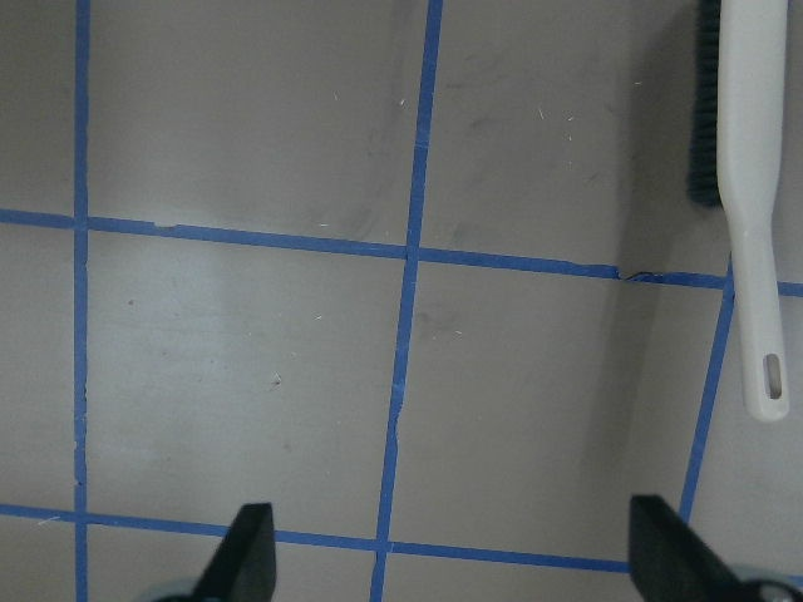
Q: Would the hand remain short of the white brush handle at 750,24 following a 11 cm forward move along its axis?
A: yes
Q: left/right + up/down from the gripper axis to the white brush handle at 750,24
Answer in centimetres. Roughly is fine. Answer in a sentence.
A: It's 20 cm to the right and 21 cm up in the gripper's frame.
